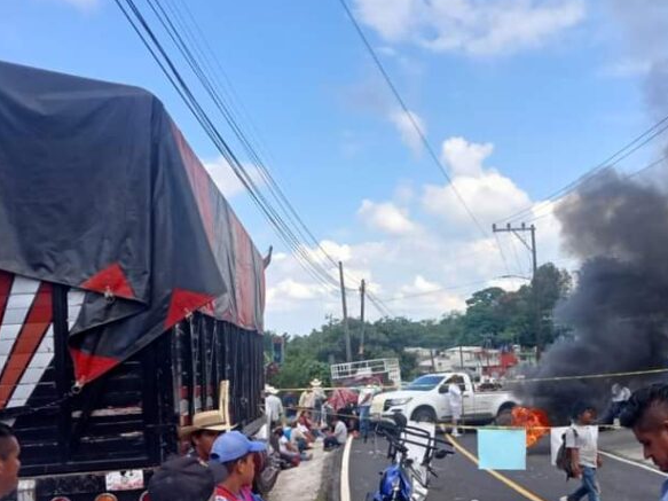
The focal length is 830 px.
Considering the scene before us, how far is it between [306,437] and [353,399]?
7628 mm

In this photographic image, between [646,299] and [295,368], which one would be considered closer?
[646,299]

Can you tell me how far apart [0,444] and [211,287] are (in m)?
2.48

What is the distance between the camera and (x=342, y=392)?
1066 inches

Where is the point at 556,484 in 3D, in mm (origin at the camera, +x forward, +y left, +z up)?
(12404, -3439, -3614)

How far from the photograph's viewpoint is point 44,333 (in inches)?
193

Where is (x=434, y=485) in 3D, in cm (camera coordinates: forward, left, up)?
(1260, -157, -366)

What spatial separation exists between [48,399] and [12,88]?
72.8 inches

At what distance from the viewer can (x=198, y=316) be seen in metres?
6.51

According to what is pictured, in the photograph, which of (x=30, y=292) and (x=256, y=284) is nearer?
(x=30, y=292)

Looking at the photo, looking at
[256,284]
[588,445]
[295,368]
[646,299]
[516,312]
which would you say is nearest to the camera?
[588,445]

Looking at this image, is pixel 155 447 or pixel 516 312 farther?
pixel 516 312

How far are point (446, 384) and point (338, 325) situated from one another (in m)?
39.1

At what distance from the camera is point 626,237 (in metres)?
24.7

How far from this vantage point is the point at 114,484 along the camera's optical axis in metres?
4.75

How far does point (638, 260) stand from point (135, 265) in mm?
21848

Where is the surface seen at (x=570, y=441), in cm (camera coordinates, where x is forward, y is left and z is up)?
(926, -272, -220)

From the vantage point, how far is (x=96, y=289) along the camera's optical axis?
4.91m

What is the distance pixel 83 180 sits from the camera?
16.8 feet

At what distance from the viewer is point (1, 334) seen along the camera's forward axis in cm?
487

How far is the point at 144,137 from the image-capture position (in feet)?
17.0

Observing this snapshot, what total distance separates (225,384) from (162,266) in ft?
11.2

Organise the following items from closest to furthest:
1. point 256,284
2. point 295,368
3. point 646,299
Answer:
point 256,284
point 646,299
point 295,368
